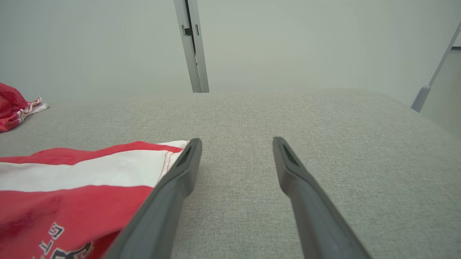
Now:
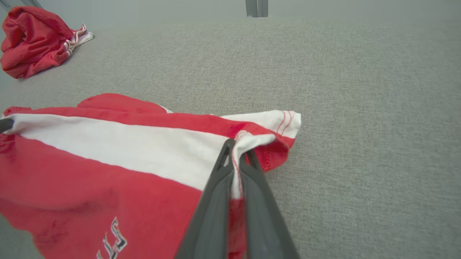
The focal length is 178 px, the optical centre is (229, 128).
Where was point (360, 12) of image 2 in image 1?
[274, 88]
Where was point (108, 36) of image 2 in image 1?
[63, 107]
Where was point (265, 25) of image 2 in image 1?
[197, 98]
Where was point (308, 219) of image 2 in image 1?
[213, 220]
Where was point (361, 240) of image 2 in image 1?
[249, 227]
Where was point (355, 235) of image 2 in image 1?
[246, 224]
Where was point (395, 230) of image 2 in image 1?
[272, 216]
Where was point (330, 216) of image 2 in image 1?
[229, 215]
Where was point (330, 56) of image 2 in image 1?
[237, 115]
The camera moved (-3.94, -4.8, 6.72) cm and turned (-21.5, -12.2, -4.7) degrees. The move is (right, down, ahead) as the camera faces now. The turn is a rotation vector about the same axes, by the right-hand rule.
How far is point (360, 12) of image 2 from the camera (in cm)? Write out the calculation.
Match in image 1: (274, 88)
Lens distortion: too large to triangulate
Depth by eye ≈ 52.2 cm
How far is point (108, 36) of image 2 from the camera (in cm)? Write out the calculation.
Match in image 1: (63, 107)
Lens distortion: too large to triangulate
Depth by eye ≈ 39.9 cm
